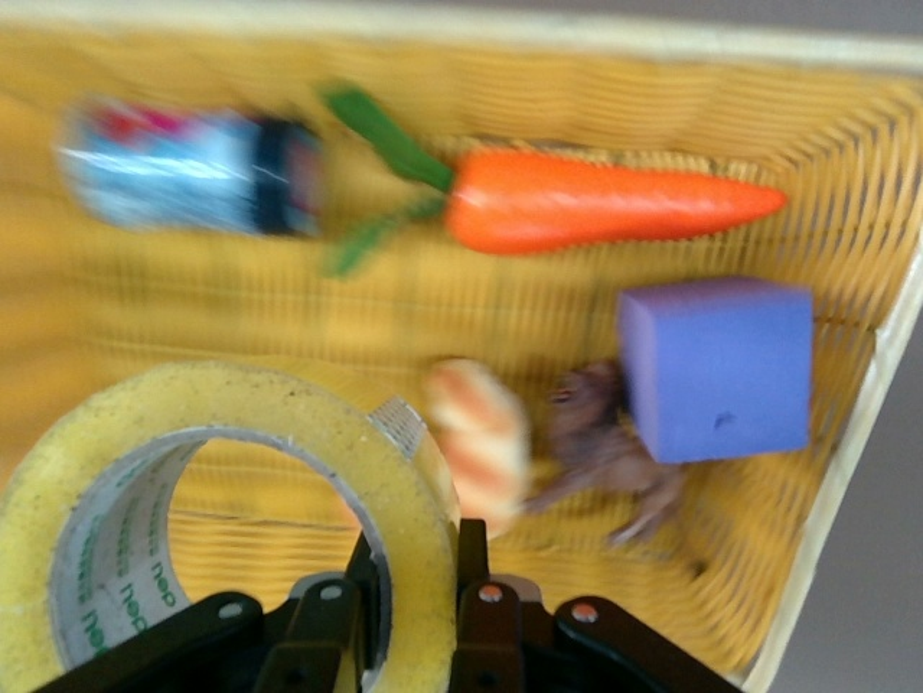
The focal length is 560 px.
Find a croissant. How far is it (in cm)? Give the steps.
Position in the image: (476, 441)
Edge pixels: (458, 359), (513, 521)
Size in the image = √((513 - 458)² + (521 - 359)²) = 171 px
Real size ≈ 8.4 cm
Depth = focal length · real size / size in the image = 560 · 8.4 / 171 = 27.5 cm
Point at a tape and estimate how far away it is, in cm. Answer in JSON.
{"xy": [218, 506], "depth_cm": 32.0}
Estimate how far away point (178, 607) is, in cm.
17.2
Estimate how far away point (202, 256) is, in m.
0.262
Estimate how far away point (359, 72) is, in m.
0.191
